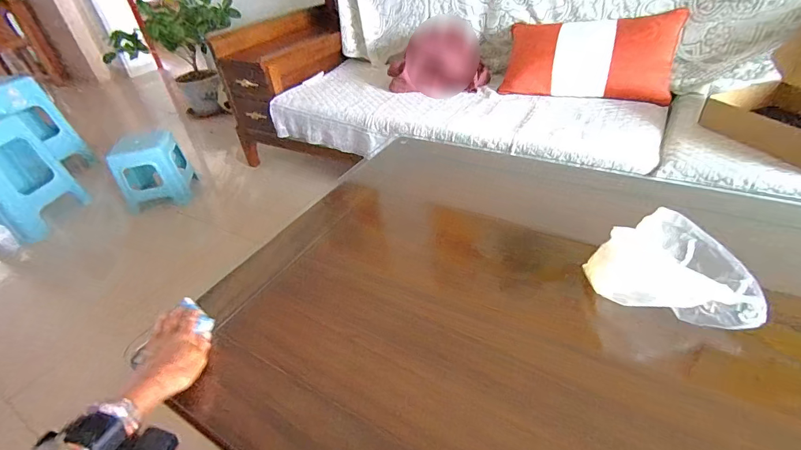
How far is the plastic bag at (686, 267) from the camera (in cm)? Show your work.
Edges: (582, 265), (768, 315)
Actual size ≈ 26.5 cm
Apparent size = √((768 - 582)² + (315 - 265)²) = 193 px
Focal length ≈ 390 px
Distance = focal length × actual size / apparent size = 390 × 26.5 / 193 = 53.5 cm
